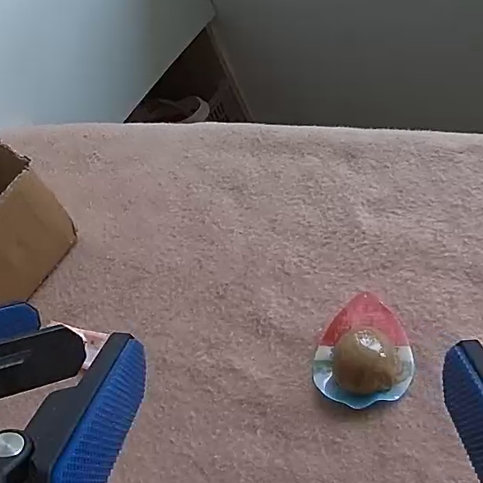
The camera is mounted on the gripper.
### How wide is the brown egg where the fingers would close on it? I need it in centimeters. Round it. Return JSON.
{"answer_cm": 3}

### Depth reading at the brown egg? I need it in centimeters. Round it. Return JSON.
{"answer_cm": 18}

